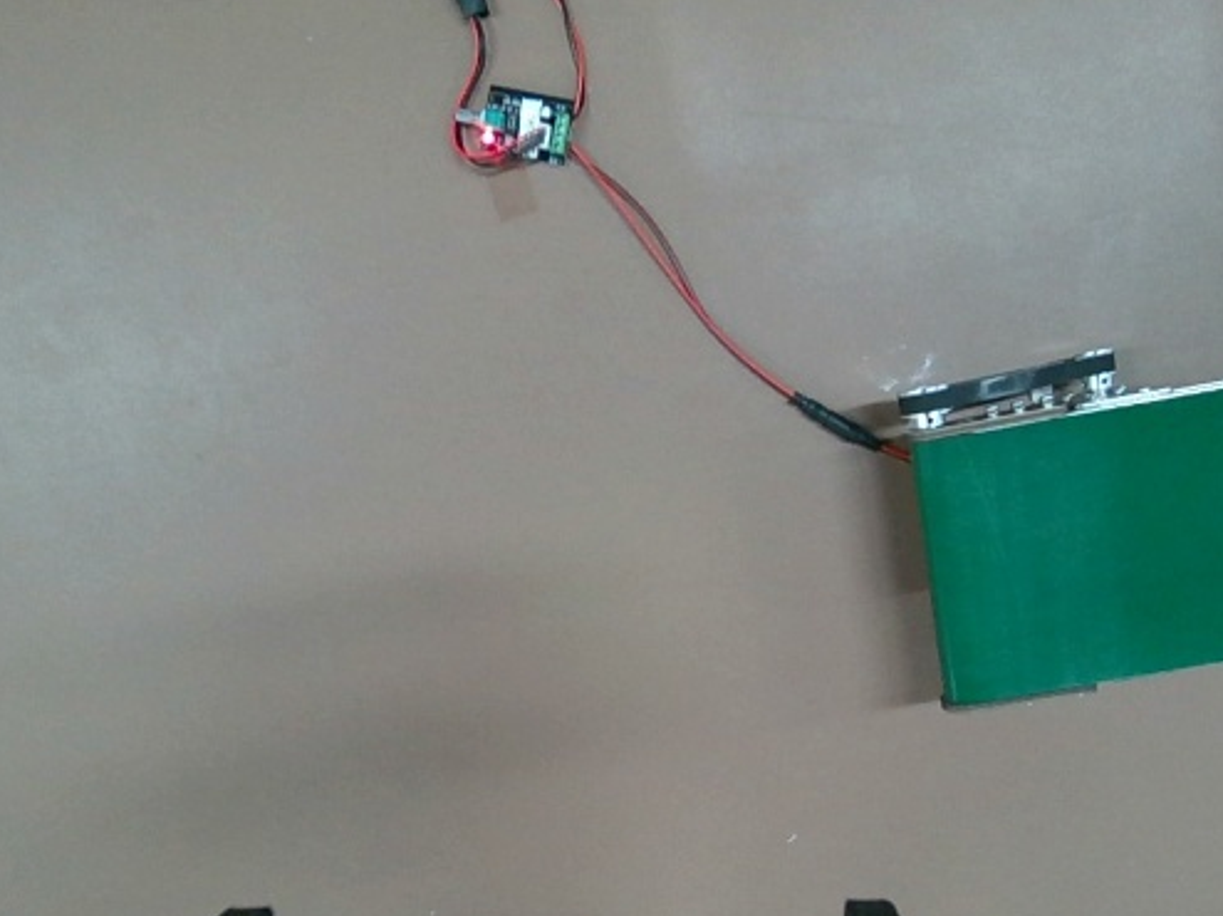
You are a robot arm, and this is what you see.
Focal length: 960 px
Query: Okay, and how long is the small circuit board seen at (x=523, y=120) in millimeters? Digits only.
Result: 53
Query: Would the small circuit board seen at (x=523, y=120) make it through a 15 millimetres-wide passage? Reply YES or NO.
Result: NO.
